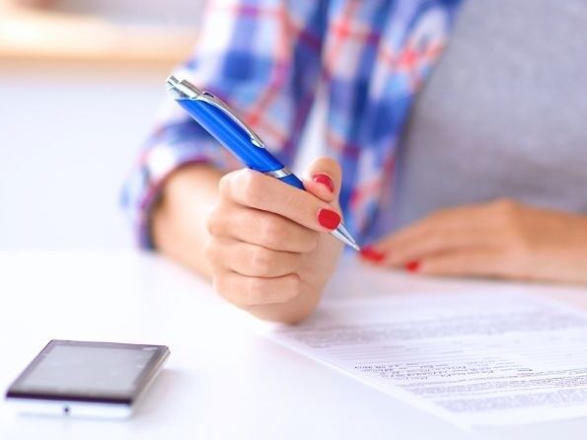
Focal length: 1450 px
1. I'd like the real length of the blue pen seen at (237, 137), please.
About 14.2 centimetres
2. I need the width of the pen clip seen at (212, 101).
About 0.5 centimetres
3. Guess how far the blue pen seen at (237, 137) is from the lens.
About 80.7 centimetres
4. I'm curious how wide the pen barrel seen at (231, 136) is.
About 1.3 centimetres
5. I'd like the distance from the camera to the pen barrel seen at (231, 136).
About 80.7 centimetres
